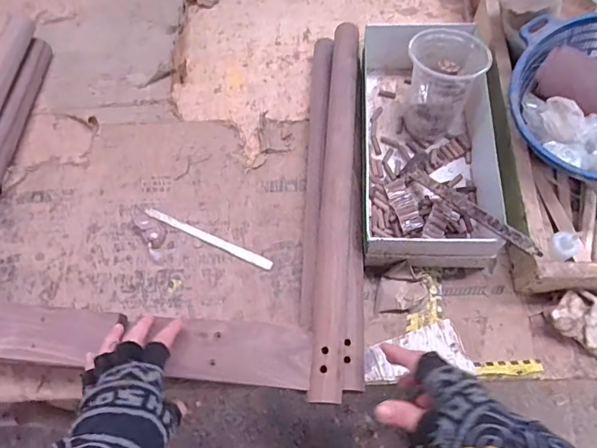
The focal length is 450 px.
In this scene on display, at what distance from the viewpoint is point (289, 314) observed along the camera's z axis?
62.8 cm

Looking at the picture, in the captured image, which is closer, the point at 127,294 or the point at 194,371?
the point at 194,371

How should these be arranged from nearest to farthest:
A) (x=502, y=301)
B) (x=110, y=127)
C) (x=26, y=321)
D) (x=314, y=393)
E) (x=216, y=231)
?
(x=314, y=393)
(x=26, y=321)
(x=502, y=301)
(x=216, y=231)
(x=110, y=127)

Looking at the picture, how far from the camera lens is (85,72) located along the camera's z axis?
80.8cm

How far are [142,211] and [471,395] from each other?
0.520m

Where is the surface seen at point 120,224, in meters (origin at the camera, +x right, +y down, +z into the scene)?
(-0.267, 0.001, 0.689)

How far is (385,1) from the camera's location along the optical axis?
83.0 centimetres

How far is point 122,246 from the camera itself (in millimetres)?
678

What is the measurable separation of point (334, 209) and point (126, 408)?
32.5 cm

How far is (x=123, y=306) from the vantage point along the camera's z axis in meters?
0.644

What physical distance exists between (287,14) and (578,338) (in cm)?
71.6

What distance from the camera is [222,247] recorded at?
670 mm

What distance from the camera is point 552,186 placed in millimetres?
643

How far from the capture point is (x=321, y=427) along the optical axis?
51.11 inches

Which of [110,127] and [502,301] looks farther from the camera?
[110,127]

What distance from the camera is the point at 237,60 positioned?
0.798 meters

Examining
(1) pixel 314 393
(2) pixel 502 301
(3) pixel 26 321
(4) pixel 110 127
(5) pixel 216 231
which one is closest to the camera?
(1) pixel 314 393

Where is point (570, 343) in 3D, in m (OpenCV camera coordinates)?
(0.365, 0.161, 0.585)

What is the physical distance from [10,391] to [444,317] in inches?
23.28

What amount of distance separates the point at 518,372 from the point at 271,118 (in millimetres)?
531

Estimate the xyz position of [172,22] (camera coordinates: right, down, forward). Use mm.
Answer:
(-228, -365, 823)

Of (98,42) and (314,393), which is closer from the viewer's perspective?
(314,393)

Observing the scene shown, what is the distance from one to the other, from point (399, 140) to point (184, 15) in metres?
0.461
